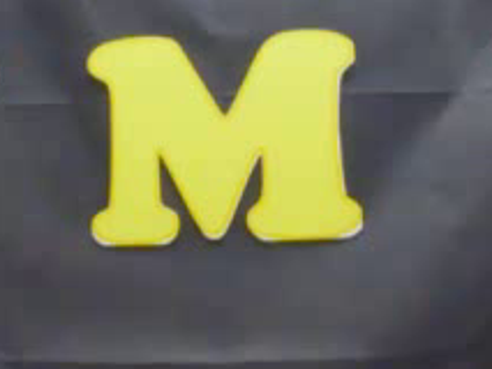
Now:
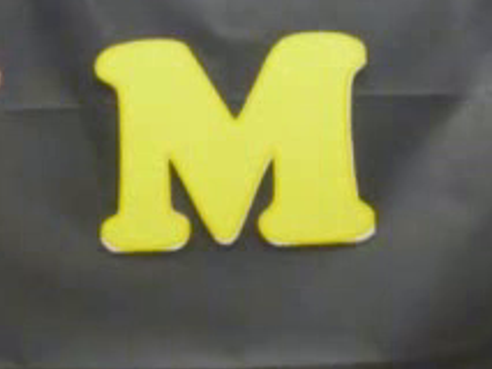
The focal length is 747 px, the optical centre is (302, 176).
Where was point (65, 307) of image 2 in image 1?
[57, 300]
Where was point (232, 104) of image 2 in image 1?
[221, 101]
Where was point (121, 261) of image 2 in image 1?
[111, 255]
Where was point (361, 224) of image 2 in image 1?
[348, 221]
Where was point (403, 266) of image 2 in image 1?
[390, 262]
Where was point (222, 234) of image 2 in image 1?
[211, 229]
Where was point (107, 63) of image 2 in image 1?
[99, 60]
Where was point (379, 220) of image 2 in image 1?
[367, 216]
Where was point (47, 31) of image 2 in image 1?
[41, 27]
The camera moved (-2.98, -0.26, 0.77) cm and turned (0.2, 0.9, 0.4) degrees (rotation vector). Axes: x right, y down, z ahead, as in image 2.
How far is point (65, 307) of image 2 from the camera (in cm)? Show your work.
Same point in image 1: (57, 300)
Lens distortion: too large to triangulate
Estimated depth ≈ 89.2 cm
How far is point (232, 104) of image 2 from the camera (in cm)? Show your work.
Same point in image 1: (221, 101)
Lens distortion: too large to triangulate
Estimated depth ≈ 94.5 cm
